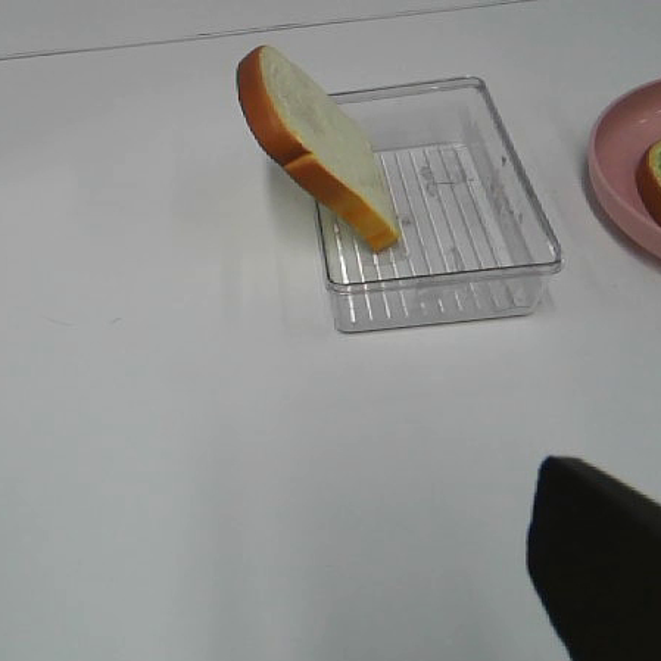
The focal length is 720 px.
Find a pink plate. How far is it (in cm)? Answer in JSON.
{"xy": [649, 111], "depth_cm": 53.0}
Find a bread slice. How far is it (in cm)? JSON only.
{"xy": [299, 125], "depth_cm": 43.3}
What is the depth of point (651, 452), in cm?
37.9
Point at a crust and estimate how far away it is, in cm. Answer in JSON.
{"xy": [264, 121], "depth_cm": 41.8}
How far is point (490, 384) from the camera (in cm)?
41.4
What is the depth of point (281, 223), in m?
0.517
